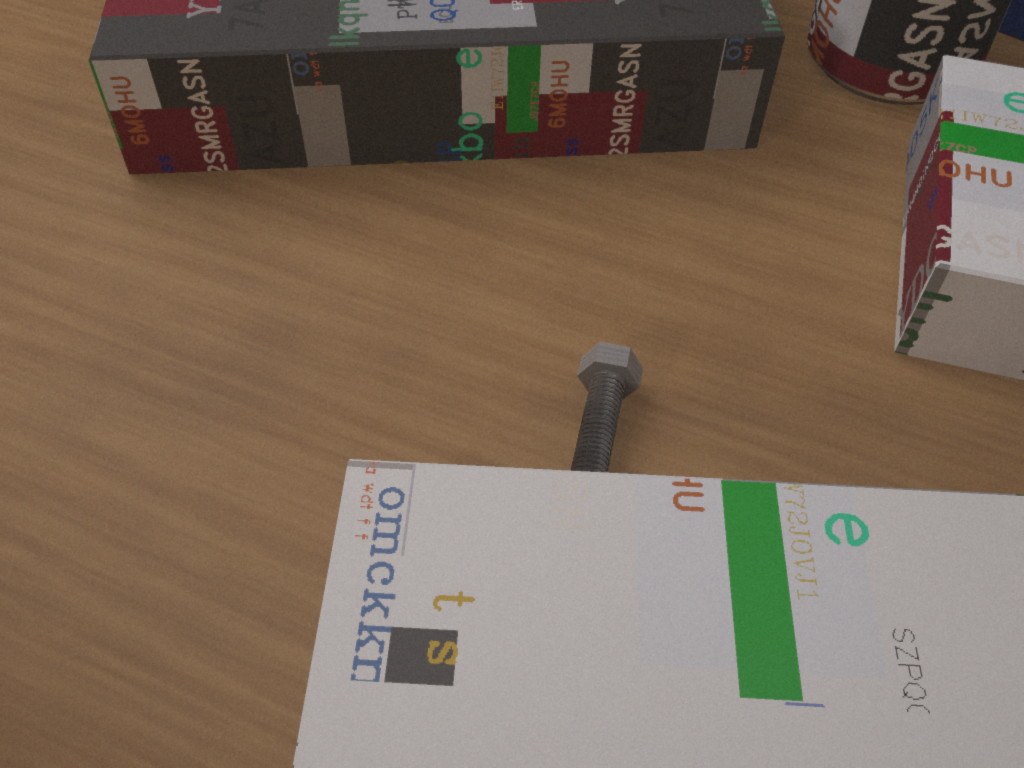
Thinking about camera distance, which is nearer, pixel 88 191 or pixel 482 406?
pixel 482 406

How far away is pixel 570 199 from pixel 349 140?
6.2 cm

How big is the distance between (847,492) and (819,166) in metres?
0.132

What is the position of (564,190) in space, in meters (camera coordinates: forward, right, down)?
(0.282, 0.014, -0.053)

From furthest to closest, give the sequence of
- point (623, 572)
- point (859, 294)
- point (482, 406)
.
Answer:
point (859, 294) > point (482, 406) > point (623, 572)

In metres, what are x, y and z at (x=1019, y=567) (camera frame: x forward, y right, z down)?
(0.180, 0.089, 0.032)

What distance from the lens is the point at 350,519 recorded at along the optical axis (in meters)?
0.184

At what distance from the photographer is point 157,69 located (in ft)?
0.843

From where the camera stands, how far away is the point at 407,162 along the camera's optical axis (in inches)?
11.29

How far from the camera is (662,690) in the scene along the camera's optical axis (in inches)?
6.49

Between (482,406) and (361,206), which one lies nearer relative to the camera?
(482,406)

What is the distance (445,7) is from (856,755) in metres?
0.204

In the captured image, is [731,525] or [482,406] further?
[482,406]

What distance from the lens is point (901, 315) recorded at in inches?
9.77

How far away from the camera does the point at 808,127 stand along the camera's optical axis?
0.986 feet

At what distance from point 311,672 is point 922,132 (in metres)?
0.215

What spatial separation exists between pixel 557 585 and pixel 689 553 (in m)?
0.024

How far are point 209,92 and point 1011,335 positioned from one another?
0.670 feet

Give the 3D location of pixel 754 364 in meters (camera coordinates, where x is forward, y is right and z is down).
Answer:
(0.245, 0.058, -0.005)

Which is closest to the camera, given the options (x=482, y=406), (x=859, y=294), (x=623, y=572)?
(x=623, y=572)

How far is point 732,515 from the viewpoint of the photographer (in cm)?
18.5

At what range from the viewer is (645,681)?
166mm

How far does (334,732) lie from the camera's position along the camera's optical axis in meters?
0.160
